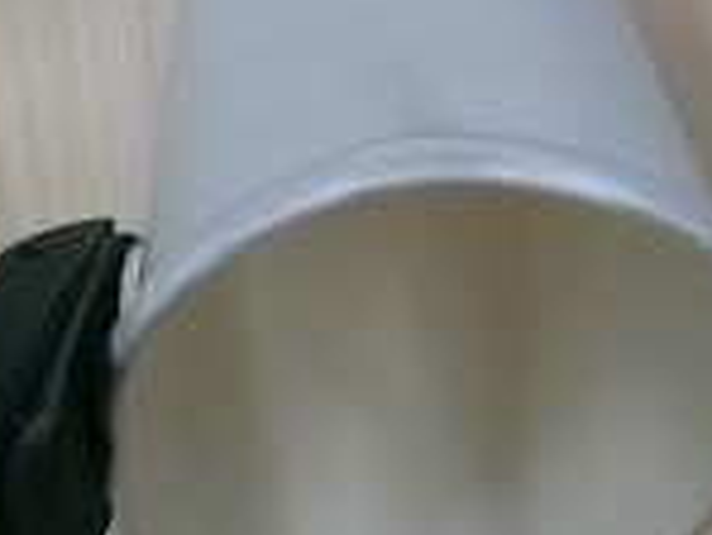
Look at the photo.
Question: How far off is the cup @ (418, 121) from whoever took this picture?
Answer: approximately 66 mm

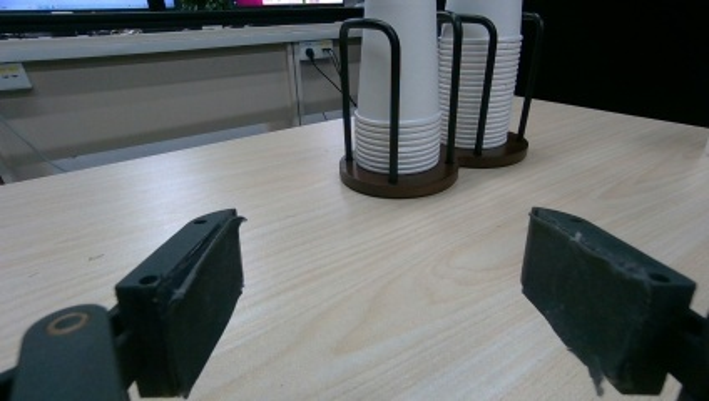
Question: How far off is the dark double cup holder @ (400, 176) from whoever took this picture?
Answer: approximately 297 mm

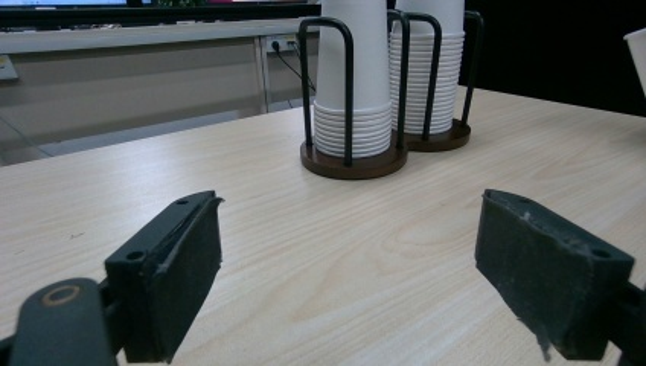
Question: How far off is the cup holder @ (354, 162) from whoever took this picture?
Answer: approximately 296 mm

